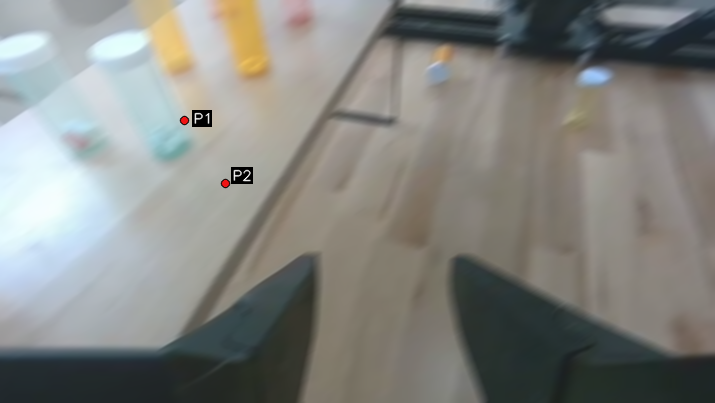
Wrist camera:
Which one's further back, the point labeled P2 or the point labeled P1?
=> point labeled P1
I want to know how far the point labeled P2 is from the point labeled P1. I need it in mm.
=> 70
